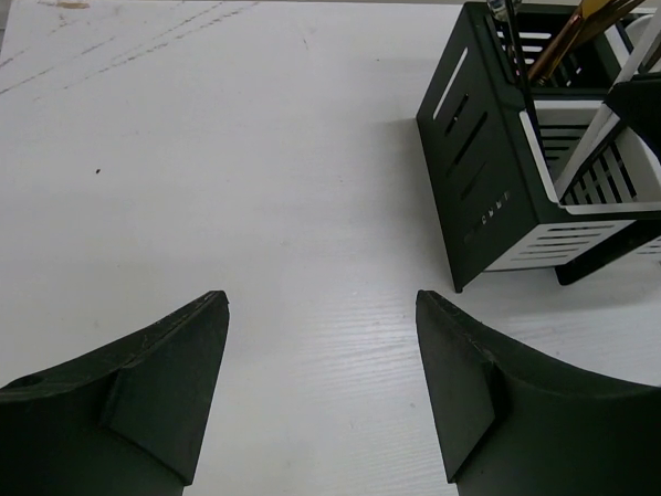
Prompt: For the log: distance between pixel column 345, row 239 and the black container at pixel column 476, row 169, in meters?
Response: roughly 0.121 meters

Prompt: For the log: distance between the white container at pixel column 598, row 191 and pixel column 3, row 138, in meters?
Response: roughly 0.491 meters

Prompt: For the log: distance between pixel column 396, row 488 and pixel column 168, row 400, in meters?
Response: roughly 0.255 meters

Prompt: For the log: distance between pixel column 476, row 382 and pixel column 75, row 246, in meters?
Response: roughly 0.349 meters

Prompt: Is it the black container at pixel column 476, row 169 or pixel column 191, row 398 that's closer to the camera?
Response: Going with pixel column 191, row 398.

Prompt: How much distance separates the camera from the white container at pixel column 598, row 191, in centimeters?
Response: 32.0 centimeters or so.

